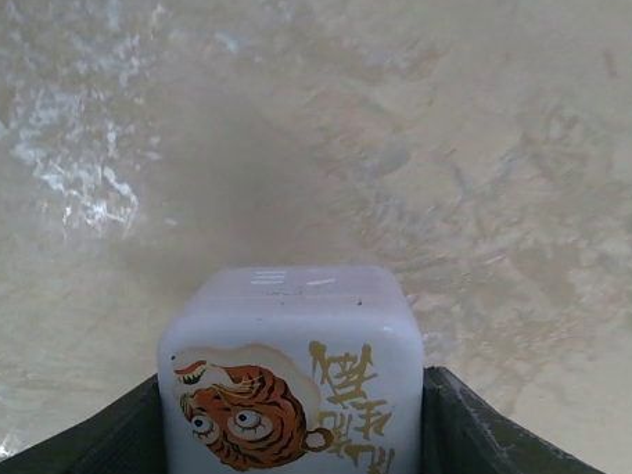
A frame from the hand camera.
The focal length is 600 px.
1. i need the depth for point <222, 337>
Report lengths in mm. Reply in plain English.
The z-distance from the camera to point <222, 337> is 119 mm.
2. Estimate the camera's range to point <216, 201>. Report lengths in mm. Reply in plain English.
The range from the camera to point <216, 201> is 229 mm.
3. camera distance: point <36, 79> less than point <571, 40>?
yes
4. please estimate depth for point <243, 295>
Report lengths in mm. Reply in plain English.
Point <243, 295> appears at a camera distance of 134 mm.
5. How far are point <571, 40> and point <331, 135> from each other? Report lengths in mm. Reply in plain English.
The straight-line distance between point <571, 40> and point <331, 135> is 116 mm.
